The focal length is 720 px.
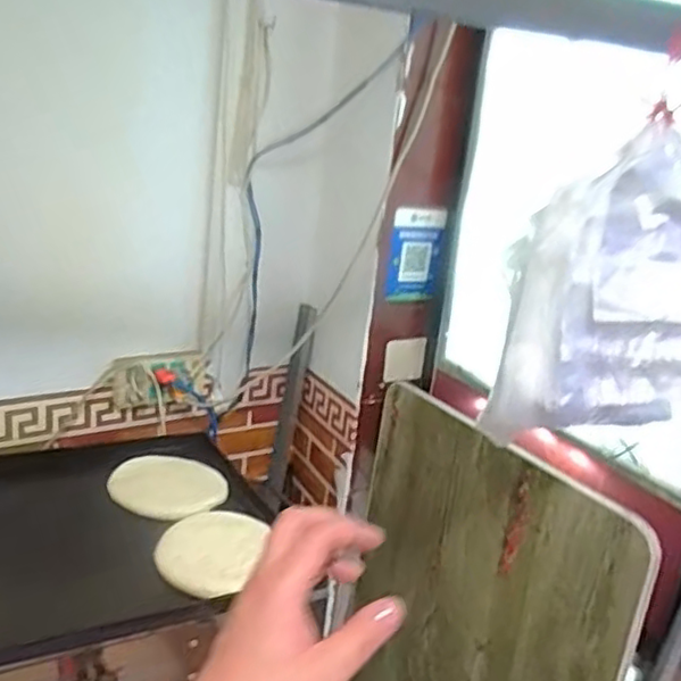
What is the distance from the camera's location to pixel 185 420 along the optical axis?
5.117 ft

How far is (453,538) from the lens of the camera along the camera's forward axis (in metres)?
1.275

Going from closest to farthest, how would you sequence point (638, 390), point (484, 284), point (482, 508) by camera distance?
point (638, 390) < point (482, 508) < point (484, 284)

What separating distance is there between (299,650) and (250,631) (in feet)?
0.105

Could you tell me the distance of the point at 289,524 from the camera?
0.484 metres

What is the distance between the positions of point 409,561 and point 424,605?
0.263 feet

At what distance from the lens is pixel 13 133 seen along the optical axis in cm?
94.8

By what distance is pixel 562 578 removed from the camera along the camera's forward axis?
3.446ft

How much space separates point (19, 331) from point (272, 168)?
581mm

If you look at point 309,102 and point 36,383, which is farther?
point 309,102

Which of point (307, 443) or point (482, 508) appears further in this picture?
point (307, 443)

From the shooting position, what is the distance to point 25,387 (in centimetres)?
129.1

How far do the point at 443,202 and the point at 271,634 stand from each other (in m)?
1.187

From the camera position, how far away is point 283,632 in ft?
1.432

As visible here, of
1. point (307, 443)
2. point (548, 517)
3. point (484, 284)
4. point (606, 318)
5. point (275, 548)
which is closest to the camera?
point (275, 548)

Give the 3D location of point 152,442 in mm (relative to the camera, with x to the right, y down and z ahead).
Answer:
(-360, 195, 1353)

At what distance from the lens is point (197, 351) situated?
1480mm

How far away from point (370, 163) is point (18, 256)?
73.0cm

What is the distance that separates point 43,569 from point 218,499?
0.283 metres

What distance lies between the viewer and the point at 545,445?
1.198 meters

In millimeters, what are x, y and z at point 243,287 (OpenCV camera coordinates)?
(-209, -116, 1526)

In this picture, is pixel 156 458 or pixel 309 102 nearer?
pixel 156 458

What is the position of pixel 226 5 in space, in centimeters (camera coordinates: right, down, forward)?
(-20.8, -61.3, 128.2)
